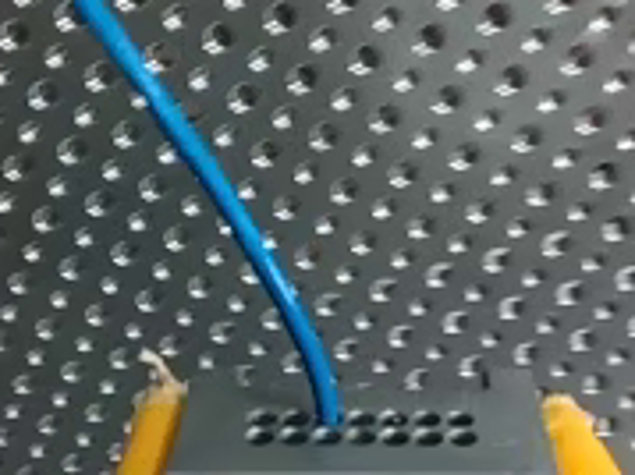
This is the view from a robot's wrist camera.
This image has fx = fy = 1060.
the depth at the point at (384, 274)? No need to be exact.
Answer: Approx. 36 cm
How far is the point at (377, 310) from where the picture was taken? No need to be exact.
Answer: Approx. 37 cm
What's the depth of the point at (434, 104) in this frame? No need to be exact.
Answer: Approx. 33 cm
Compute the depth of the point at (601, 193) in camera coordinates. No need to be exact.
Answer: Approx. 34 cm
